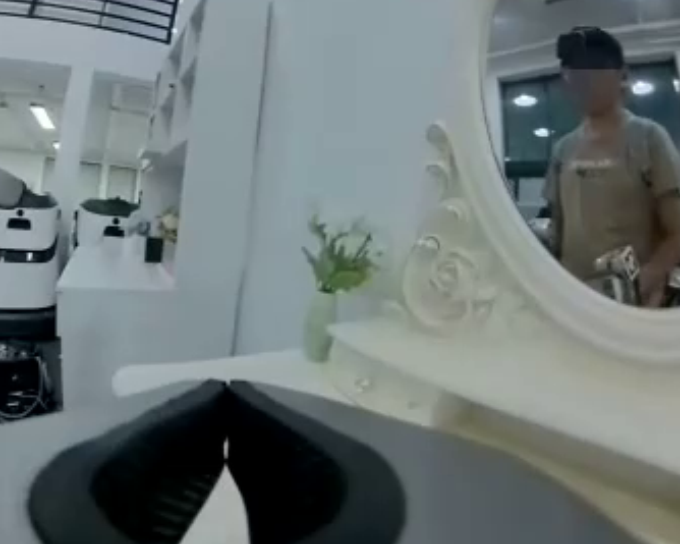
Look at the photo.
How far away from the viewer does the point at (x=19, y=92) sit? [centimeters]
The camera is 198.7cm from the point at (x=19, y=92).
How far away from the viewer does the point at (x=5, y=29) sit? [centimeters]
The camera is 116.4cm from the point at (x=5, y=29).
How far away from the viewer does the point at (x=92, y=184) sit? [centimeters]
The camera is 338.6cm from the point at (x=92, y=184).
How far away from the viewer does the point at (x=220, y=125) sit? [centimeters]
The camera is 90.9cm from the point at (x=220, y=125).
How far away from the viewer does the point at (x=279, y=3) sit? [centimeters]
The camera is 90.3cm from the point at (x=279, y=3).
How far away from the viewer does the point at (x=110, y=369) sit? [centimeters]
The camera is 80.7cm from the point at (x=110, y=369).
